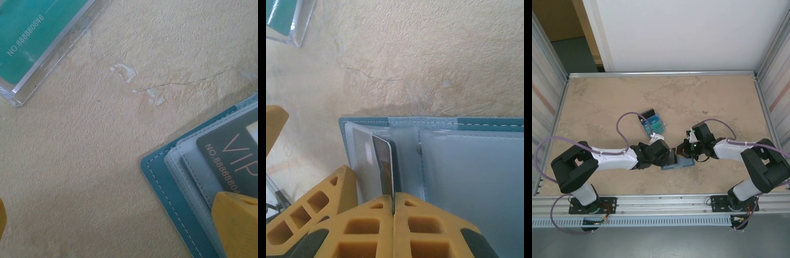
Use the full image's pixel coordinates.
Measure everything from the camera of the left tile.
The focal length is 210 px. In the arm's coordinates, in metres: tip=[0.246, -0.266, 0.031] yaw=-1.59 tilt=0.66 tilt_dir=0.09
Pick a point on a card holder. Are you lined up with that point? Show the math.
Card holder: pixel (160, 173)
Where the gripper would land if lowered straight down: (109, 198)
Gap right in the picture: about 0.027 m
Gap up in the picture: about 0.014 m
Picture right, in the arm's axes = (cos(yaw), sin(yaw)) = (cos(-1.59), sin(-1.59)) = (-0.019, -1.000)
Picture up, in the arm's axes = (-sin(yaw), cos(yaw)) = (1.000, -0.019)
Move = gap right * picture right + gap up * picture up = 0.027 * (-0.019, -1.000) + 0.014 * (1.000, -0.019) = (0.013, -0.027) m
Target = tip + move = (0.246, -0.266) + (0.013, -0.027) = (0.259, -0.293) m
Distance to move = sqrt(0.013^2 + (-0.027)^2) = 0.030 m
Lined up (within 0.02 m)? 0.030 >= 0.02, so no
